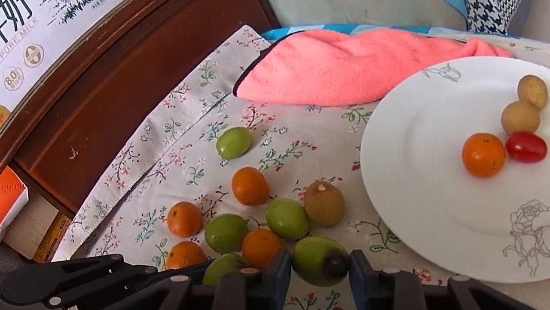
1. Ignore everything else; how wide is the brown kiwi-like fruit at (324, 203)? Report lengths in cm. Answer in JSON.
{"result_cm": 2.7}
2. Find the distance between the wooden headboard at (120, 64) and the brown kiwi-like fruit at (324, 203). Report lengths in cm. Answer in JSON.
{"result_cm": 33.7}
